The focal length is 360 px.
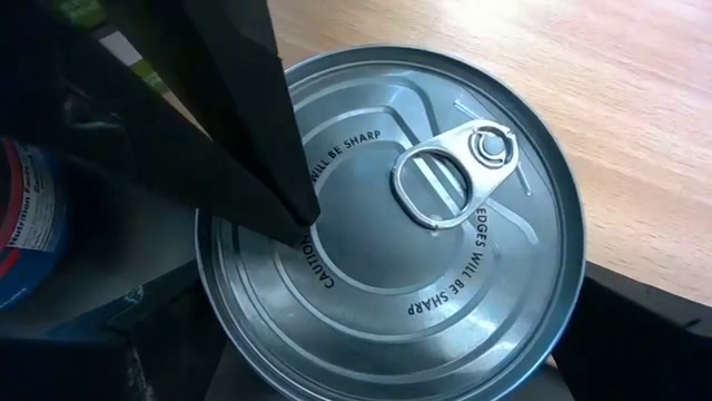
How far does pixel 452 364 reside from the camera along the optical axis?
0.07 meters

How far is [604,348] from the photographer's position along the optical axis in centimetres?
7.4

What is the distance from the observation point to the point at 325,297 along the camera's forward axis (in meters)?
0.08

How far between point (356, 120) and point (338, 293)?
0.130ft

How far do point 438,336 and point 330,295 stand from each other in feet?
0.08

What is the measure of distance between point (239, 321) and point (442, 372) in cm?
4.2

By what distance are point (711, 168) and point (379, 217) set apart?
15.8 cm

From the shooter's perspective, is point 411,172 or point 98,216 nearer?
point 411,172

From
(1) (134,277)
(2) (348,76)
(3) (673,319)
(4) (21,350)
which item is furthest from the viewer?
(1) (134,277)

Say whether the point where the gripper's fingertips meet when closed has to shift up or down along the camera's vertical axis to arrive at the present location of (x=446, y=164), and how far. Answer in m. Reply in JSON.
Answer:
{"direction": "up", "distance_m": 0.027}

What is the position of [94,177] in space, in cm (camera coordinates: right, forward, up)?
(-8.4, 11.5, 0.8)

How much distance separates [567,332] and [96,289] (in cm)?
13.2

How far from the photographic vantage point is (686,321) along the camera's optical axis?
2.40 inches

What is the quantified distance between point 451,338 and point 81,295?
0.360ft

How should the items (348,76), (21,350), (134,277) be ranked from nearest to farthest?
1. (21,350)
2. (348,76)
3. (134,277)

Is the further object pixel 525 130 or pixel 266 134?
pixel 525 130

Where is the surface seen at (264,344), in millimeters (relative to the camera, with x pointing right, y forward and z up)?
(-18, 72, -29)

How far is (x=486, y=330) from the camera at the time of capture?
76 mm

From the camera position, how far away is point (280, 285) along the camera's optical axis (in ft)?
0.25

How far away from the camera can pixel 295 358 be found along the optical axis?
72 mm

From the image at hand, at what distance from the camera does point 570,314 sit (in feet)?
0.26

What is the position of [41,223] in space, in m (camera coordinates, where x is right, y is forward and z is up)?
(-0.094, 0.107, -0.007)

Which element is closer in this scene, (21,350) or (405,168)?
(21,350)

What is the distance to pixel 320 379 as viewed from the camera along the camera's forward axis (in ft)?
0.24

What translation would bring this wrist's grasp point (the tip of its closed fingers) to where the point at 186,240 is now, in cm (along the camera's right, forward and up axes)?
(-6.4, 0.5, 0.6)

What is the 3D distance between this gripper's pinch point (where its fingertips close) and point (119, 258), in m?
0.08

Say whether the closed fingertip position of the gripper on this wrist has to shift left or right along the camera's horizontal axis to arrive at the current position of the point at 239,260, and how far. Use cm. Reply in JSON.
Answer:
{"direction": "left", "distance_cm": 3.6}
